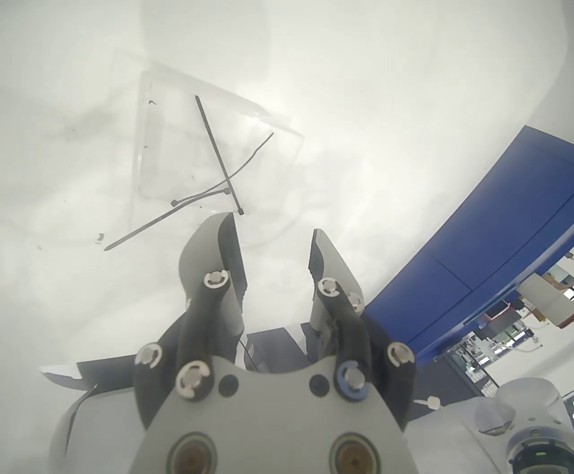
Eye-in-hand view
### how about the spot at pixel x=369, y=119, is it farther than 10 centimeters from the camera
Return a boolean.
True

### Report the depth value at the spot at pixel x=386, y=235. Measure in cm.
About 34.9 centimeters from the camera.

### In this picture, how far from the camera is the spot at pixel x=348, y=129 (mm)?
The depth is 196 millimeters.

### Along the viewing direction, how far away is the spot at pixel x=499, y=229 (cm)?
The depth is 38.7 centimeters.

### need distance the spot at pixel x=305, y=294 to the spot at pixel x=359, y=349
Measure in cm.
Just about 30.8 centimeters.

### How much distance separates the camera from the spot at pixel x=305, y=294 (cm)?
The camera is 36.5 centimeters from the spot at pixel x=305, y=294.

